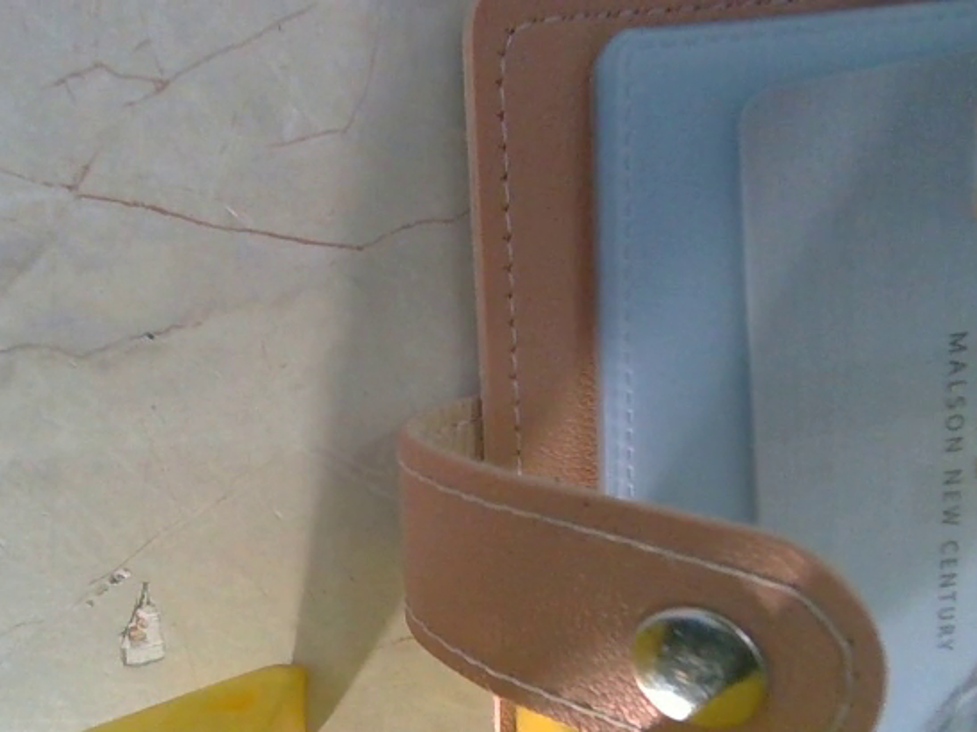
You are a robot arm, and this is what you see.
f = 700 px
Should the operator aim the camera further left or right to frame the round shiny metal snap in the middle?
right
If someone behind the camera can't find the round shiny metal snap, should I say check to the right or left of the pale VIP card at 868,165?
left
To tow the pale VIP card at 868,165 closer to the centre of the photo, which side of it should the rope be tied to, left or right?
left
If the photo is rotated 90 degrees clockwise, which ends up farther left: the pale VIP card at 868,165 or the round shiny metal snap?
the round shiny metal snap
